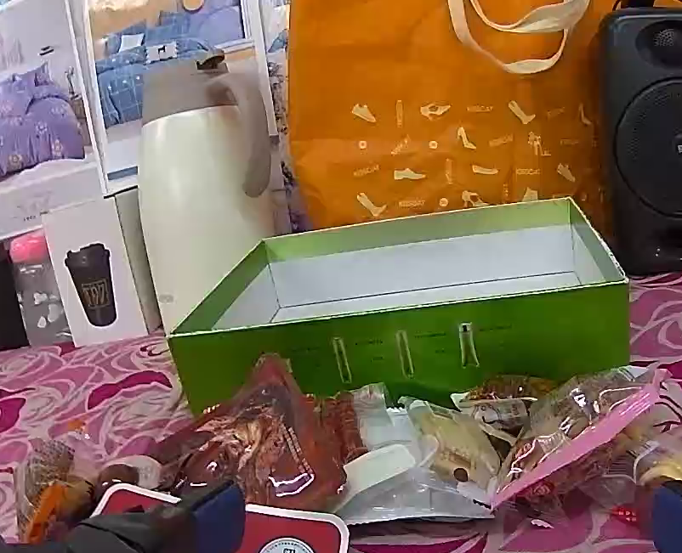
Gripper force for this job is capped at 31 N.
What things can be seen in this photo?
There is an open green box, several packaged snacks, a thermal jug, an orange bag, a black speaker, and a white box with a cup pictured on it.
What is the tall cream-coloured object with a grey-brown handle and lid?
It looks like a thermal jug.
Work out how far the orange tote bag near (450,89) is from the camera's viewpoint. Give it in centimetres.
56.6 cm
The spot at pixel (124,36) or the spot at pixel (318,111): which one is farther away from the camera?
The spot at pixel (124,36)
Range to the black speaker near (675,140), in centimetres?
46.2 cm
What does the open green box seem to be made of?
Cardboard
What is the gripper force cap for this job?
31 N
